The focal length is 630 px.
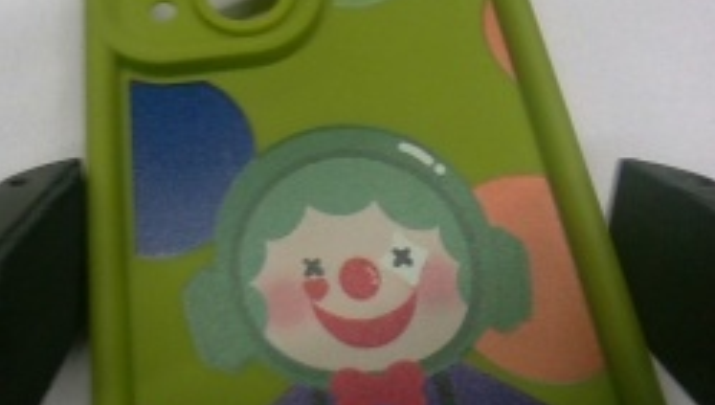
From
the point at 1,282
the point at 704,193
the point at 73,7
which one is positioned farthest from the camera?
the point at 73,7

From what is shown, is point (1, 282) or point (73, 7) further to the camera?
point (73, 7)

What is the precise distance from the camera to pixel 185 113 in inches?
3.99

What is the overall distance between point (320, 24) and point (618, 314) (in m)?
0.066

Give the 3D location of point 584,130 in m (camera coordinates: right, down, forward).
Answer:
(0.040, -0.013, 0.116)

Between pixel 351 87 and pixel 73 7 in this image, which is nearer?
pixel 351 87

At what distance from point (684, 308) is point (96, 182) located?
0.262ft

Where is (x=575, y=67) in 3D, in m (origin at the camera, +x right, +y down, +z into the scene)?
(0.040, -0.025, 0.121)

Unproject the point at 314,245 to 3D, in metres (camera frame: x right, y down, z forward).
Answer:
(-0.006, 0.006, 0.086)

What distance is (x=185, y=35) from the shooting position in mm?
104

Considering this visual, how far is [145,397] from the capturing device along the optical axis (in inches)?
3.22

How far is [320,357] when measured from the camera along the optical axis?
0.254 ft

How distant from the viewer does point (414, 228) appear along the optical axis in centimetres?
8.9

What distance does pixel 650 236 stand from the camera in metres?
0.087

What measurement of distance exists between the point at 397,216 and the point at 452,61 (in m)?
0.028

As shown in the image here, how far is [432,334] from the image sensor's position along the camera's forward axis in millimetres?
81

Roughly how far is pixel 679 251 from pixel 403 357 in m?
0.036

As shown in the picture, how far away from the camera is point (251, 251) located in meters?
0.092

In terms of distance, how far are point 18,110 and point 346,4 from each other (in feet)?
0.205

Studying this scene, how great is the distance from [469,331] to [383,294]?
0.014m

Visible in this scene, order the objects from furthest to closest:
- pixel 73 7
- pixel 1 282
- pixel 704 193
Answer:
pixel 73 7 → pixel 704 193 → pixel 1 282

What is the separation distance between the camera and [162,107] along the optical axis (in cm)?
10.1

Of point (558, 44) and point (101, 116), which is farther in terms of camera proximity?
point (558, 44)
